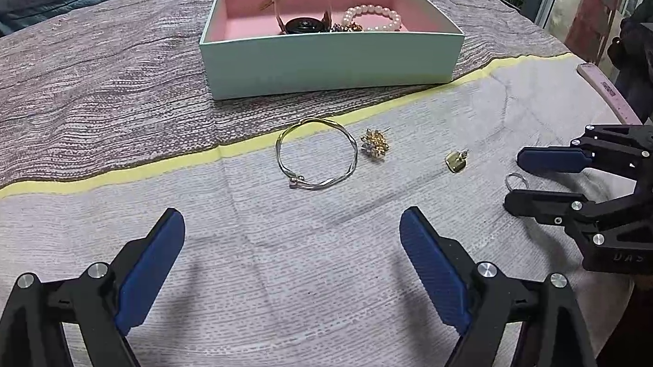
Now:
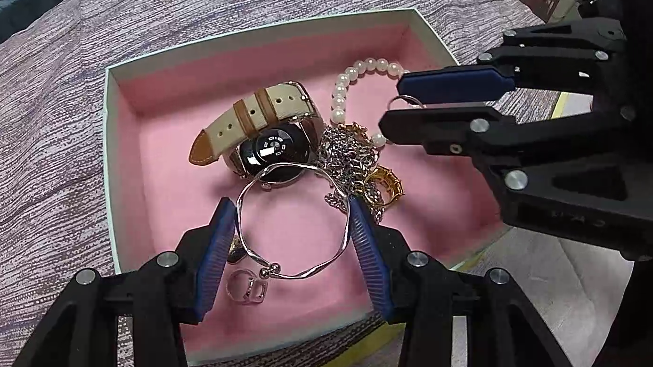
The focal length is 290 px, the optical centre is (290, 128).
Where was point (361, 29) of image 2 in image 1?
out of view
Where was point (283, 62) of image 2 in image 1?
out of view
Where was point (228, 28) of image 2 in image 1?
out of view
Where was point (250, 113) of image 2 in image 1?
out of view
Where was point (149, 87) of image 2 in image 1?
out of view
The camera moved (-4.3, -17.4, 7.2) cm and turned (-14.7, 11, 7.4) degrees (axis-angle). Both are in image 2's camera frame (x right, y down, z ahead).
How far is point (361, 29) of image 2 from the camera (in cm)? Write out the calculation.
In image 1: out of view, so can't triangulate
Estimated depth ≈ 17.3 cm
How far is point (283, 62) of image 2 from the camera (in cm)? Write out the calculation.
In image 1: out of view, so can't triangulate
Estimated depth ≈ 17.7 cm
